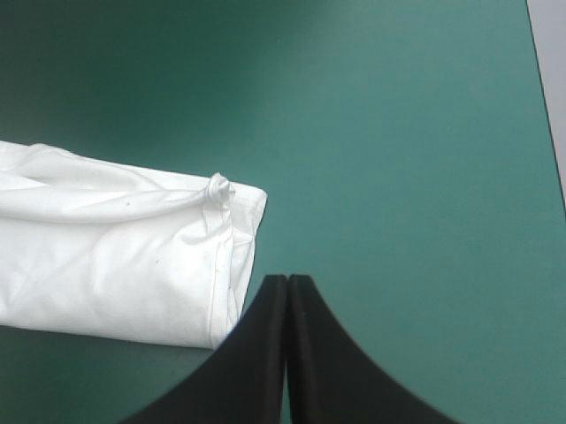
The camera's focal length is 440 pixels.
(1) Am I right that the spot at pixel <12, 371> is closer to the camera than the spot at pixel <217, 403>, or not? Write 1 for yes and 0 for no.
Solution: 0
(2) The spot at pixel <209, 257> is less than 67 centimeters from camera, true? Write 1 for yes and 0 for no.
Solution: 1
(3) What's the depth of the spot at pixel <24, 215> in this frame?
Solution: roughly 40.6 centimeters
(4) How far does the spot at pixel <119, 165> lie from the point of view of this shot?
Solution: roughly 43.3 centimeters
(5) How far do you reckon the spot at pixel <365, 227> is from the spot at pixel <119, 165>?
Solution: roughly 24.7 centimeters
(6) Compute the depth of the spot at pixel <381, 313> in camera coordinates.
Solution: roughly 38.1 centimeters
